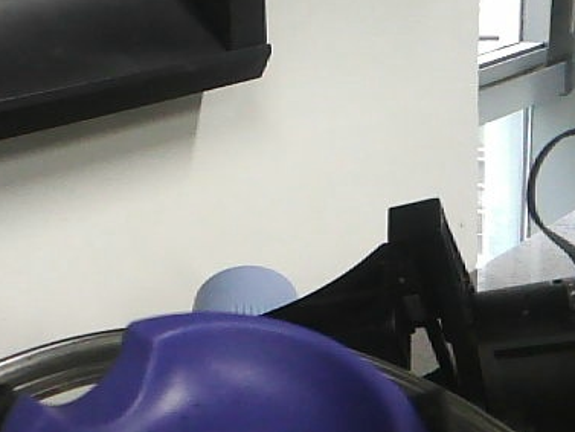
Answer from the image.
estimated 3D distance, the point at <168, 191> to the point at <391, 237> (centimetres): 33
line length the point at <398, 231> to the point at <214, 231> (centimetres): 36
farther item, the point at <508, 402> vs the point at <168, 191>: point at <168, 191>
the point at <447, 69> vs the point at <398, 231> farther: point at <447, 69>
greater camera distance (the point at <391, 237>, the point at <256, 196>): point at <256, 196>
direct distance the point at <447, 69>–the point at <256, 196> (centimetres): 29
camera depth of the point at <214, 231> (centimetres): 62
